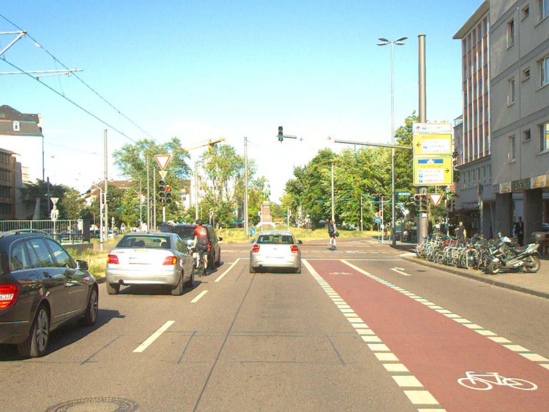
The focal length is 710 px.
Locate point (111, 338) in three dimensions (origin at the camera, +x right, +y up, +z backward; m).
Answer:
(-2.29, -1.78, -10.09)

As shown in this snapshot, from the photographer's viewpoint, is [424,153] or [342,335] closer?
[342,335]

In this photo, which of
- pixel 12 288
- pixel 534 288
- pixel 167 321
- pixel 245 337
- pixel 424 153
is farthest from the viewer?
pixel 424 153

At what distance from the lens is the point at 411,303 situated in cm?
1489

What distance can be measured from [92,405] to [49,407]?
36 centimetres

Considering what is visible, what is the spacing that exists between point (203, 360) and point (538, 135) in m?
27.8

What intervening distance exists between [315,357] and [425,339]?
2.22 m

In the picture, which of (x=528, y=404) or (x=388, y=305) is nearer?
(x=528, y=404)

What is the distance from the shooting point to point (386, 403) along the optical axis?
6.35 m

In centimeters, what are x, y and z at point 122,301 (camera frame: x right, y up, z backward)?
(-322, -193, -1516)

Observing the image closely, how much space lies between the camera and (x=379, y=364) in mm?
8159

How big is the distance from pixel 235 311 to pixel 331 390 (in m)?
6.66

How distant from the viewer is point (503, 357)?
343 inches

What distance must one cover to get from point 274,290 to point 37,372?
1050cm

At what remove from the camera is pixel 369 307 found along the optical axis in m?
13.9

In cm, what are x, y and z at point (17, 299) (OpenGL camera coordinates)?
(-278, -97, -781)

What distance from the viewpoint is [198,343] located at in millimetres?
9678

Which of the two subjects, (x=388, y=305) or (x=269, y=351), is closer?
(x=269, y=351)

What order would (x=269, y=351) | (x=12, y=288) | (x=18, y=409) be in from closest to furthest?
(x=18, y=409) < (x=12, y=288) < (x=269, y=351)

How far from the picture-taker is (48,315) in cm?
871

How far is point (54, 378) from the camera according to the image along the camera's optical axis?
7438mm

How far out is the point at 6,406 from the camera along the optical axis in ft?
20.6

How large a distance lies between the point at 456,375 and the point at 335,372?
4.23 ft
